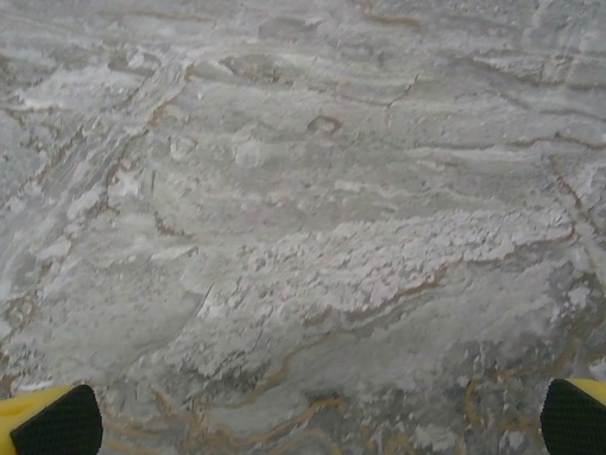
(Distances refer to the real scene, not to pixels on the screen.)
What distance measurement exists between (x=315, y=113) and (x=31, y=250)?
12.7 cm

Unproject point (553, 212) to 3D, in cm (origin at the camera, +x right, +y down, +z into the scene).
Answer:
(9.8, -0.6, 17.7)

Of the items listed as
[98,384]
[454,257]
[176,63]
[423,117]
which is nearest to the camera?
[98,384]

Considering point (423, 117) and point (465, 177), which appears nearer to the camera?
point (465, 177)

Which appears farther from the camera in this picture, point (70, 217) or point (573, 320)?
point (70, 217)

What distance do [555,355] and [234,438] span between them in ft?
0.337

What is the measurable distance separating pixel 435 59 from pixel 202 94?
117mm

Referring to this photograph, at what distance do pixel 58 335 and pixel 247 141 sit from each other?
103 mm

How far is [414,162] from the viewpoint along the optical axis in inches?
7.60

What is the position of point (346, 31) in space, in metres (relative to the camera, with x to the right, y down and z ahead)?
(0.023, -0.105, 0.248)

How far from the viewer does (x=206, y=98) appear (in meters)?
0.218

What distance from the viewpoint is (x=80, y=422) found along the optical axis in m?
0.088

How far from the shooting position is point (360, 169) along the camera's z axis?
0.627 feet

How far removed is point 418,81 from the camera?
0.223 m

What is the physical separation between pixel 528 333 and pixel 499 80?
132 millimetres

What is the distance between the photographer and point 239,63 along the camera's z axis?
233mm

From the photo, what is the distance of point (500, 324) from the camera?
15.1 cm

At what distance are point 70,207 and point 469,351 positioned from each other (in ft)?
0.510

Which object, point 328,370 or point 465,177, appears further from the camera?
point 465,177

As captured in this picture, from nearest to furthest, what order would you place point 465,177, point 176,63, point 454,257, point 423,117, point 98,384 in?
point 98,384, point 454,257, point 465,177, point 423,117, point 176,63

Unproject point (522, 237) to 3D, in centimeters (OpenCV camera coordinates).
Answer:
(8.2, 0.4, 17.0)

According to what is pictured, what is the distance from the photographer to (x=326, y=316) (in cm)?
15.4

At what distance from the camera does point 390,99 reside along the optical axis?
0.709 ft
